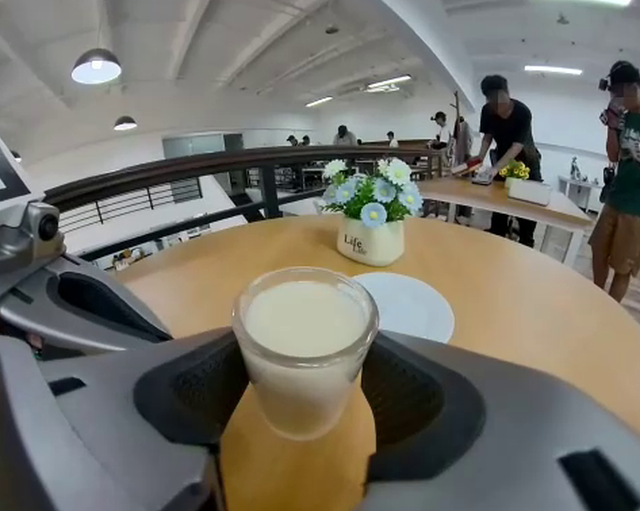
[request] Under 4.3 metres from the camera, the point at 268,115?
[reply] No.
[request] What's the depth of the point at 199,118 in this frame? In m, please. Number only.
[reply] 4.47
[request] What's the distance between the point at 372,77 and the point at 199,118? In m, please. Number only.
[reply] 4.90
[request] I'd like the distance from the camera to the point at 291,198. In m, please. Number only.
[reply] 0.90
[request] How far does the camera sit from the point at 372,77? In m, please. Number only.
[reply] 4.15
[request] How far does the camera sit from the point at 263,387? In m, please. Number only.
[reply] 0.08
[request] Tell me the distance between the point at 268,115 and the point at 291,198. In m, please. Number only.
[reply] 6.35
